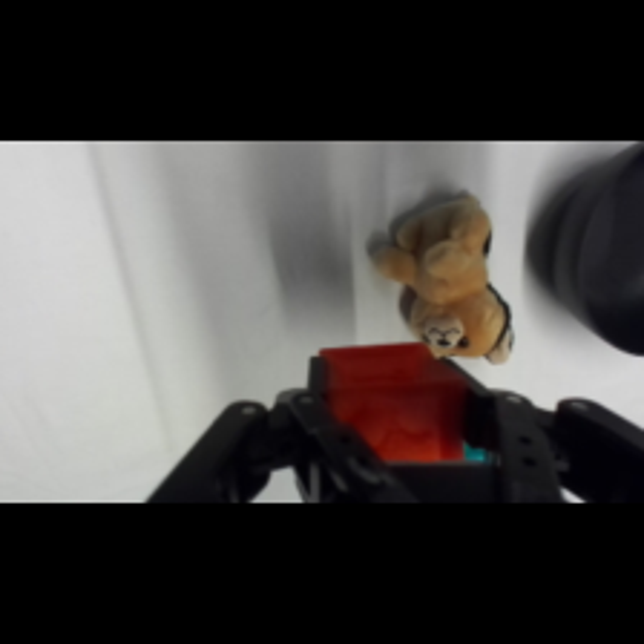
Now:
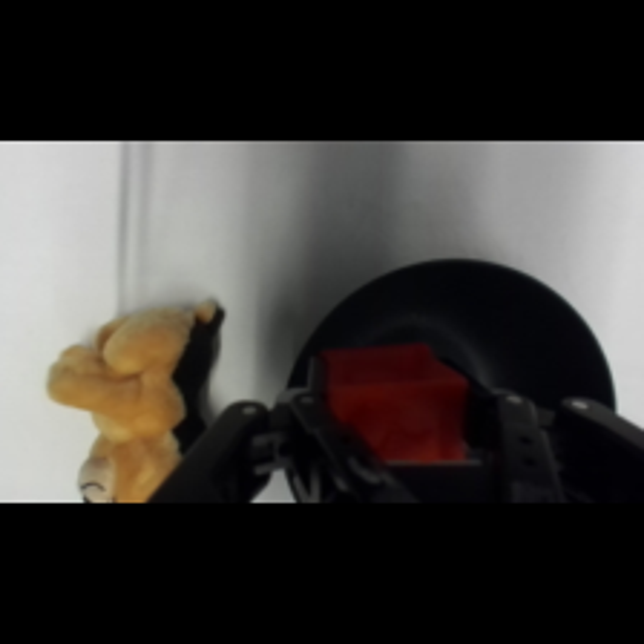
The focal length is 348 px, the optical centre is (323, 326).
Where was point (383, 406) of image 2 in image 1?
moved
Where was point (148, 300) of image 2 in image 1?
[414, 204]
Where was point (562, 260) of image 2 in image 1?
out of view
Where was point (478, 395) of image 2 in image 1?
on the gripper
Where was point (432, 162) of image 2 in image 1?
out of view
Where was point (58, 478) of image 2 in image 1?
hidden
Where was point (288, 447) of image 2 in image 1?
on the gripper
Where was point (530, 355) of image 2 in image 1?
out of view
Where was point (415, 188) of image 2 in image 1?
out of view
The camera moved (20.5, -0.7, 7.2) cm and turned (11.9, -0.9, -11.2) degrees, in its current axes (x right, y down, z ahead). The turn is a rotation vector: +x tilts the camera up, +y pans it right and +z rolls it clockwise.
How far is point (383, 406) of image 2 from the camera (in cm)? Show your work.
Match in image 1: it moved, so can't triangulate
Estimated depth ≈ 12.3 cm
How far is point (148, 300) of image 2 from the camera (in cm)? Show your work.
Match in image 1: (414, 204)
Lens distortion: small
With the camera's turn undone = (414, 204) rotated by (-11.9, 0.9, 11.2) degrees = (430, 299)
Disparity in x = 430 - 148 = 282 px
Pixels from centre = 430 - 323 = 107 px
Depth = (focal length · move right - pixels from centre · move ahead) / disparity = (348 · 20.5 - 107 · 7.2) / 282 = (7134 - 770.4) / 282 = 6363.6 / 282 = 22.6 cm
